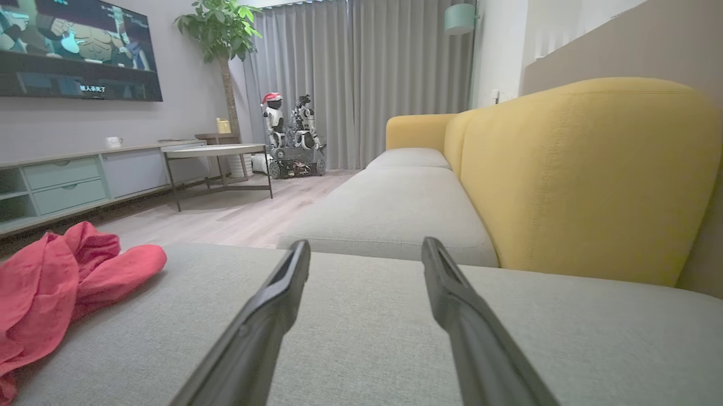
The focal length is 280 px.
How much distance separates the camera from the curtain located at (361, 79)? Roughly is fine. Answer: It's about 3.5 meters away.
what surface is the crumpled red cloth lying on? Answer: It's lying on a grey fabric sofa cushion.
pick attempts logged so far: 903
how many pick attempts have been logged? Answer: 903 pick attempts
how far away is the television located at (74, 48) from the curtain located at (361, 79)
Roughly is fine. Answer: The distance is about 2.7 meters.
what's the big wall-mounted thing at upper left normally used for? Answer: watching shows or videos
Please tell me the depth of the point at (504, 189) as seen from the camera. Roughly is fine. Answer: I'd say 0.7 meters.
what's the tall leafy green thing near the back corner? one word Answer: plant
